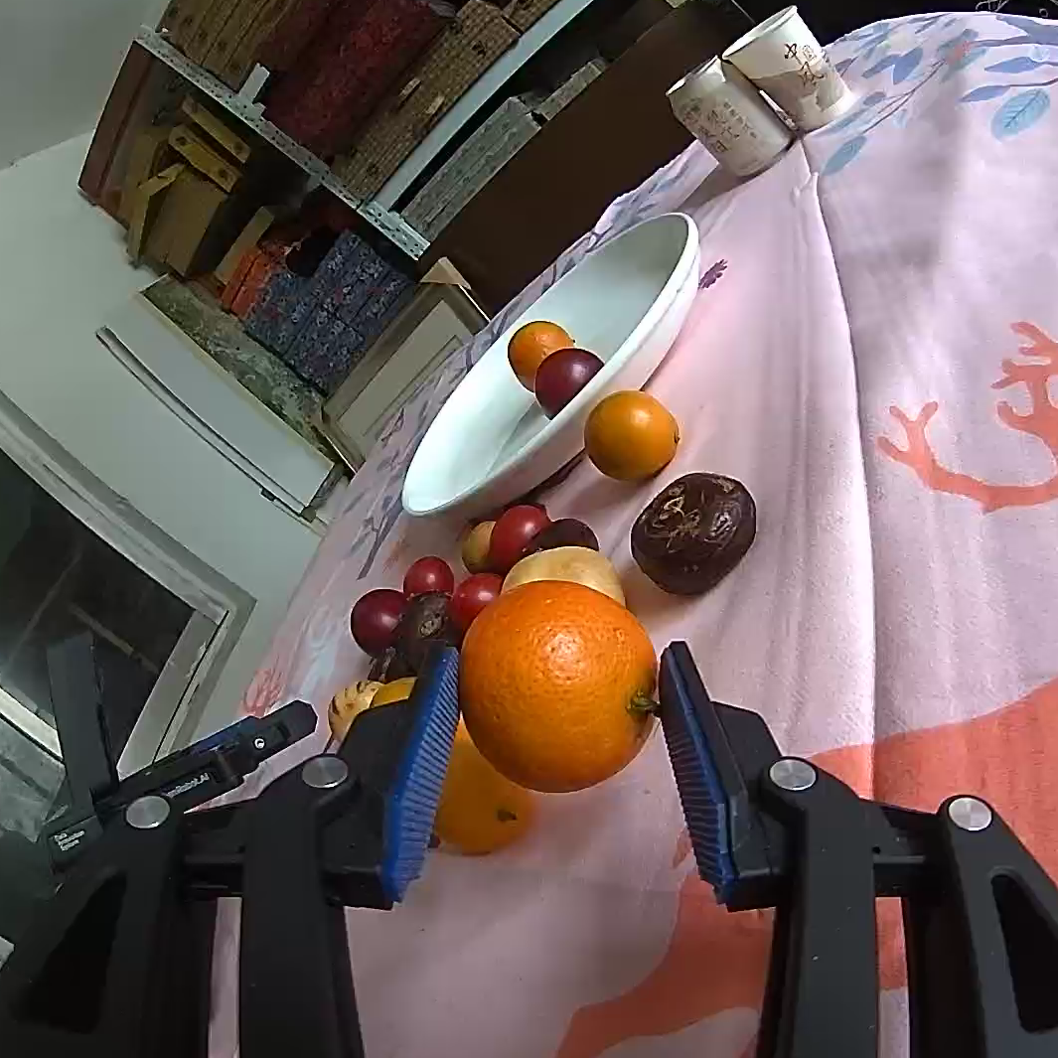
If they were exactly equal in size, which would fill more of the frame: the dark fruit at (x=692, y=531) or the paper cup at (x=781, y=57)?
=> the dark fruit
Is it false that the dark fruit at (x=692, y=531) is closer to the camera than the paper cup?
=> no
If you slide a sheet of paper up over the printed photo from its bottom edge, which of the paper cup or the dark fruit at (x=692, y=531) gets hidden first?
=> the dark fruit
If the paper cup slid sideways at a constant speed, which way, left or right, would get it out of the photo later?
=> left
